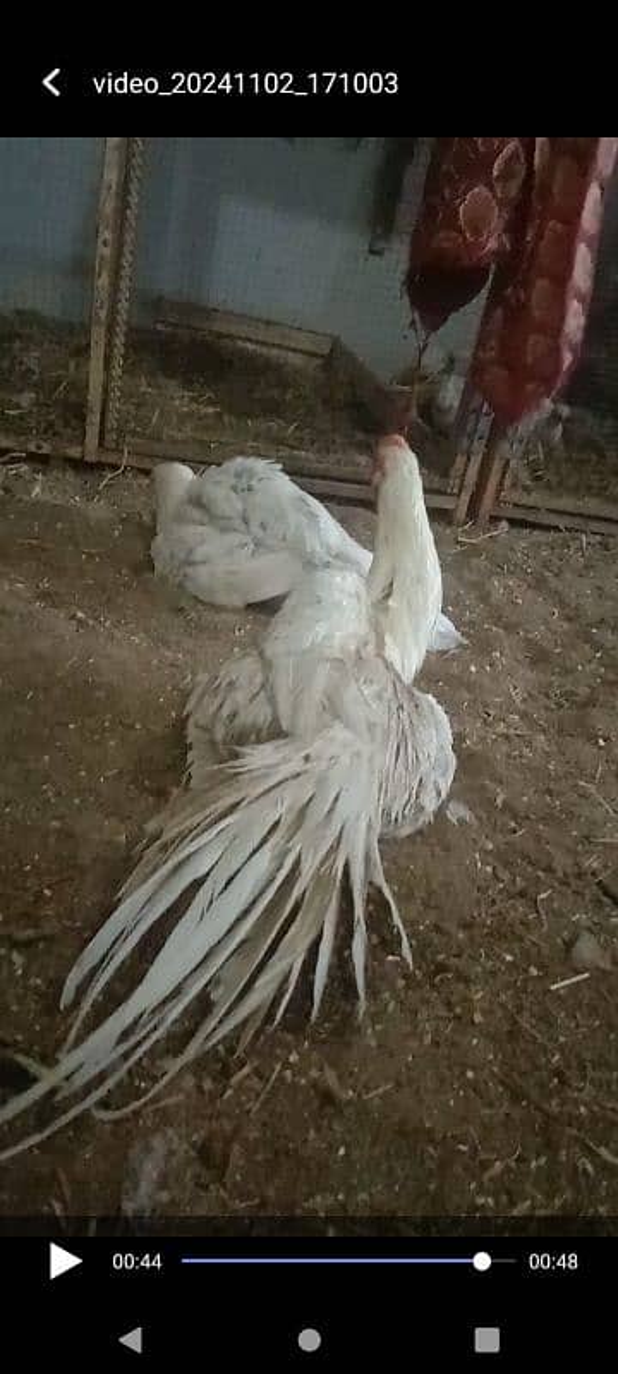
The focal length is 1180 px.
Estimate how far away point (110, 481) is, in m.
1.788
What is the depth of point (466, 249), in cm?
116.3
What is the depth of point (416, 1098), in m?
0.947
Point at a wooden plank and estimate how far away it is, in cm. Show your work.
Location: (102, 284)
Edges: (88, 459), (115, 139)
Span in pixels = √((115 - 88)² + (459 - 139)²) = 321 px
Physical span ≈ 45.0 cm
Depth = focal length · physical span / span in pixels = 1180 · 45.0 / 321 = 165.4 cm
